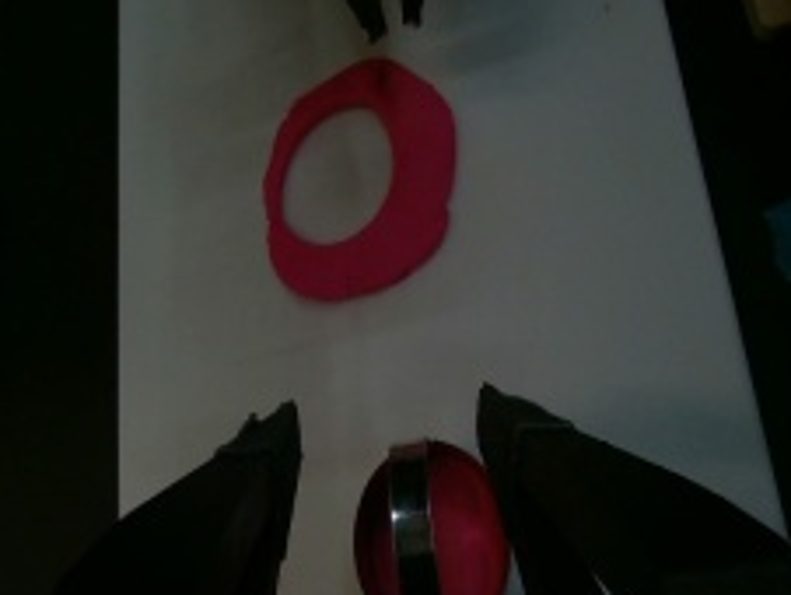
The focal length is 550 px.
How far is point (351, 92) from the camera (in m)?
0.257
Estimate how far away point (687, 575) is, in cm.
7.1
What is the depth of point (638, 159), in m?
0.216
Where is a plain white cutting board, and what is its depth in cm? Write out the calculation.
Pixel: (579, 271)
Edges: (120, 360), (743, 360)
Size in pixels = 743 − 120 = 623 px
Physical size ≈ 26.1 cm
Depth = focal length × physical size / size in pixels = 550 × 26.1 / 623 = 23.0 cm
